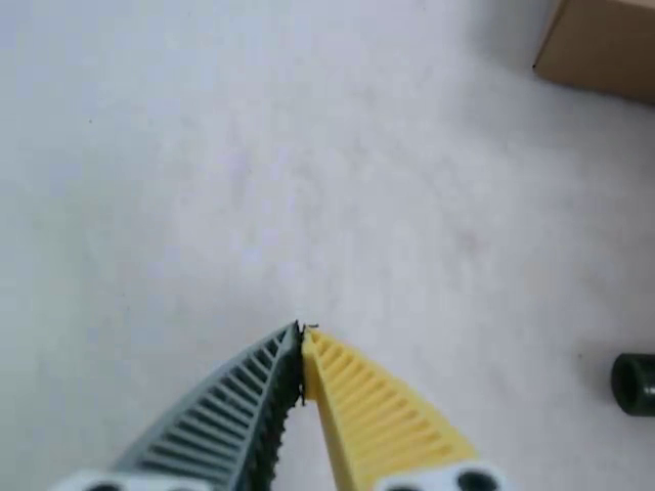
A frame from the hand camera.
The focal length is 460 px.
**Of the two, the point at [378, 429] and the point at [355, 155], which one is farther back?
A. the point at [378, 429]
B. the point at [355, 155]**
B.

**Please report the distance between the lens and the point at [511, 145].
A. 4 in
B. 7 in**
B.

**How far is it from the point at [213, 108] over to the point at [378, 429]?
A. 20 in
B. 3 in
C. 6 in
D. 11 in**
C.

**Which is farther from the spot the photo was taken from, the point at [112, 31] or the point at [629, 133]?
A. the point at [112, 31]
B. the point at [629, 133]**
A.

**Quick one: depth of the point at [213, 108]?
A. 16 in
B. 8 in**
B.

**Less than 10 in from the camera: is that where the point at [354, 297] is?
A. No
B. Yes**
B.

